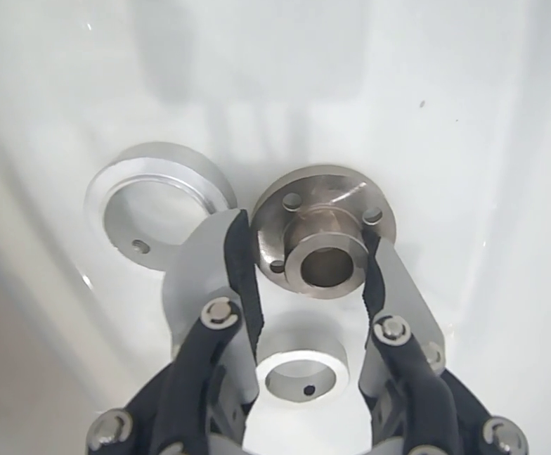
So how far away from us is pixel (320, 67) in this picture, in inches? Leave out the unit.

4.0

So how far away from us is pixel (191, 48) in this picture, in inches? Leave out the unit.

4.0

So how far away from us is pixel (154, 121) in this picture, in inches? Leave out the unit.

4.4

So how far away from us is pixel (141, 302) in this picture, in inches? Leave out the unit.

6.1

